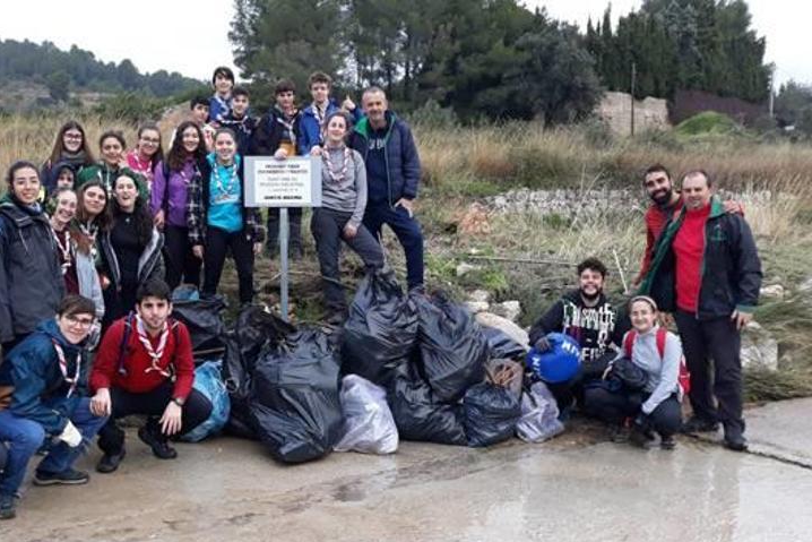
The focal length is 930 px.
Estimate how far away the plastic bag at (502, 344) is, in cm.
586.7
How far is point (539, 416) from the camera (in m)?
5.44
